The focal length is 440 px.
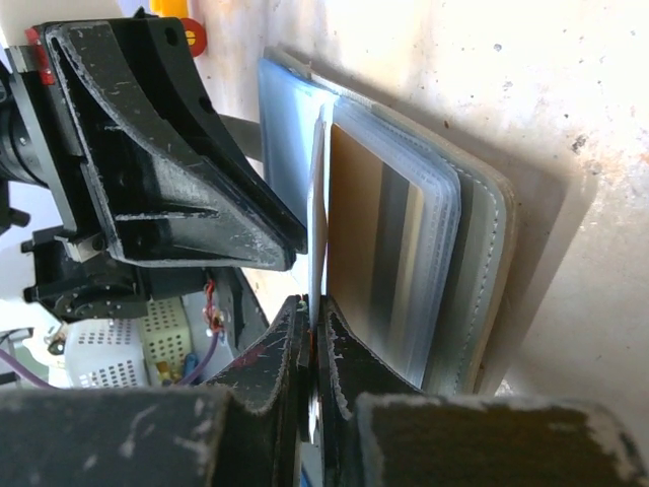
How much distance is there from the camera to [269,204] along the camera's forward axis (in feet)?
0.63

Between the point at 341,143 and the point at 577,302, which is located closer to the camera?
the point at 577,302

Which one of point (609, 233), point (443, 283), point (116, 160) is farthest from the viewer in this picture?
point (116, 160)

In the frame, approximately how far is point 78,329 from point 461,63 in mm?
782

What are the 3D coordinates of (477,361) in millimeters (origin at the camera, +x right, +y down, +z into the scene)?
(39, 30, 111)

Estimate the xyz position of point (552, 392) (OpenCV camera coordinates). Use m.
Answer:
(0.051, 0.033, 0.097)

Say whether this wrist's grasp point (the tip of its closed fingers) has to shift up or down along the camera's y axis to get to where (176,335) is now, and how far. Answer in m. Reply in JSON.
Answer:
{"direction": "down", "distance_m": 0.143}

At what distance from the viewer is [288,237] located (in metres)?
0.19

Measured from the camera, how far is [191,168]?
0.580ft

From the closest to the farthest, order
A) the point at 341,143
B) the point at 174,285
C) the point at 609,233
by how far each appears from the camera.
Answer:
the point at 609,233 → the point at 341,143 → the point at 174,285

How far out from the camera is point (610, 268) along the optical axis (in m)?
0.08

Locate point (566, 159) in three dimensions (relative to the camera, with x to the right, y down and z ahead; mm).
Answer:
(47, -16, 84)

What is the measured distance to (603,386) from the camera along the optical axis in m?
0.09

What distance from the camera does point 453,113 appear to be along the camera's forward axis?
10.9 centimetres

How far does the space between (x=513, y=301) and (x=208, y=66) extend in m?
0.31

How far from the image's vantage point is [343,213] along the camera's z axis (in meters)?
0.15

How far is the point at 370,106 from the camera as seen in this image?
0.450ft

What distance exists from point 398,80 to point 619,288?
8.1 cm

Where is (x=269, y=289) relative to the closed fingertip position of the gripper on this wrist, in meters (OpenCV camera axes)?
(-0.034, 0.010, 0.148)

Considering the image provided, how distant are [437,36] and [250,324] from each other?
288 millimetres

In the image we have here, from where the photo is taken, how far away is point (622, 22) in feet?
0.23

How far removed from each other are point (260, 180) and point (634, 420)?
15.5 cm

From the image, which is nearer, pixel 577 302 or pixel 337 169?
pixel 577 302

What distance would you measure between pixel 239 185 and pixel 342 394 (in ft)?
0.45

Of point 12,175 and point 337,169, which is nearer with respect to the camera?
point 337,169

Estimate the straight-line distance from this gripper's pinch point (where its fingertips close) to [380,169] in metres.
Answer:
0.05

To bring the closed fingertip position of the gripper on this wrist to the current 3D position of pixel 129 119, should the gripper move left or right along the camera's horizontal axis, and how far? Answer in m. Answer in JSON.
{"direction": "left", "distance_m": 0.071}
